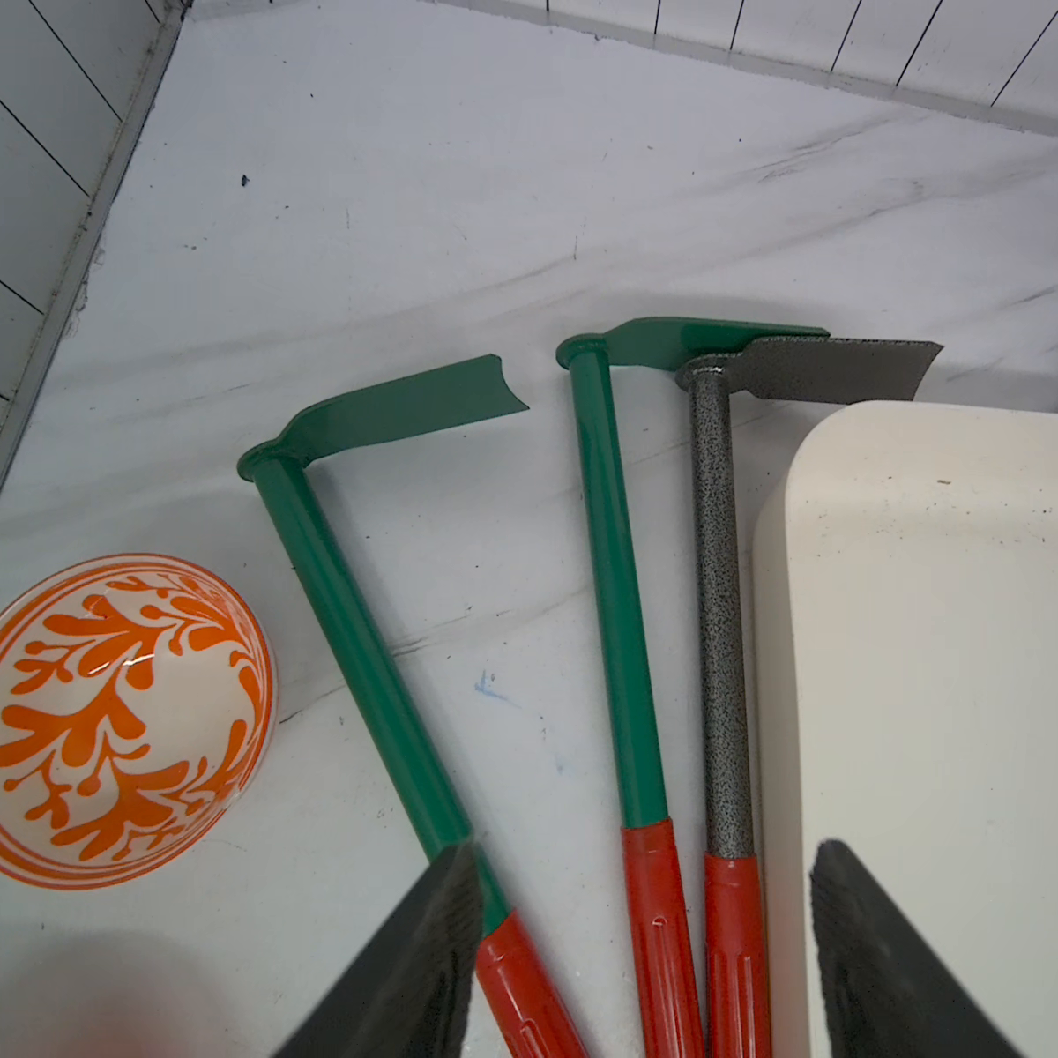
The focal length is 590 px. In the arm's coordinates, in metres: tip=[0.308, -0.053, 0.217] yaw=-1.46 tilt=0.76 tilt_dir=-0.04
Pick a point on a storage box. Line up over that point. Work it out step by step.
Storage box: pixel (1029, 688)
Spot straight below the gripper: (557, 764)
Offset right in the picture ~ 0.253 m
Offset up in the picture ~ 0.034 m
Picture right, in the arm's axes = (cos(yaw), sin(yaw)) = (cos(-1.46), sin(-1.46)) = (0.111, -0.994)
Picture up, in the arm's axes = (-sin(yaw), cos(yaw)) = (0.994, 0.111)
Move = offset right * picture right + offset up * picture up = 0.253 * (0.111, -0.994) + 0.034 * (0.994, 0.111) = (0.062, -0.248) m
Goal = tip + move = (0.308, -0.053) + (0.062, -0.248) = (0.370, -0.301) m
Length of the move = sqrt(0.062**2 + (-0.248)**2) = 0.256 m
Lined up before the move (within 0.02 m)? 0.256 >= 0.02, so no
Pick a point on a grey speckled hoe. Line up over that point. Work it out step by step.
Grey speckled hoe: pixel (721, 595)
Spot straight below the gripper: (557, 764)
Offset right in the picture ~ 0.078 m
Offset up in the picture ~ 0.074 m
Picture right, in the arm's axes = (cos(yaw), sin(yaw)) = (cos(-1.46), sin(-1.46)) = (0.111, -0.994)
Picture up, in the arm's axes = (-sin(yaw), cos(yaw)) = (0.994, 0.111)
Move = offset right * picture right + offset up * picture up = 0.078 * (0.111, -0.994) + 0.074 * (0.994, 0.111) = (0.082, -0.069) m
Goal = tip + move = (0.308, -0.053) + (0.082, -0.069) = (0.390, -0.122) m
Length of the move = sqrt(0.082**2 + (-0.069)**2) = 0.107 m
Lined up before the move (within 0.02 m)? 0.107 >= 0.02, so no
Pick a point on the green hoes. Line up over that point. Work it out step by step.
Green hoes: pixel (615, 595)
Spot straight below the gripper: (557, 764)
Offset right in the picture ~ 0.025 m
Offset up in the picture ~ 0.073 m
Picture right, in the arm's axes = (cos(yaw), sin(yaw)) = (cos(-1.46), sin(-1.46)) = (0.111, -0.994)
Picture up, in the arm's axes = (-sin(yaw), cos(yaw)) = (0.994, 0.111)
Move = offset right * picture right + offset up * picture up = 0.025 * (0.111, -0.994) + 0.073 * (0.994, 0.111) = (0.075, -0.017) m
Goal = tip + move = (0.308, -0.053) + (0.075, -0.017) = (0.383, -0.070) m
Length of the move = sqrt(0.075**2 + (-0.017)**2) = 0.077 m
Lined up before the move (within 0.02 m)? 0.077 >= 0.02, so no
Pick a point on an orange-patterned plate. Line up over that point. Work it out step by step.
Orange-patterned plate: pixel (102, 723)
Spot straight below the gripper: (557, 764)
Offset right in the picture ~ -0.195 m
Offset up in the picture ~ 0.019 m
Picture right, in the arm's axes = (cos(yaw), sin(yaw)) = (cos(-1.46), sin(-1.46)) = (0.111, -0.994)
Picture up, in the arm's axes = (-sin(yaw), cos(yaw)) = (0.994, 0.111)
Move = offset right * picture right + offset up * picture up = -0.195 * (0.111, -0.994) + 0.019 * (0.994, 0.111) = (-0.003, 0.196) m
Goal = tip + move = (0.308, -0.053) + (-0.003, 0.196) = (0.305, 0.143) m
Length of the move = sqrt((-0.003)**2 + 0.196**2) = 0.196 m
Lined up before the move (within 0.02 m)? 0.196 >= 0.02, so no
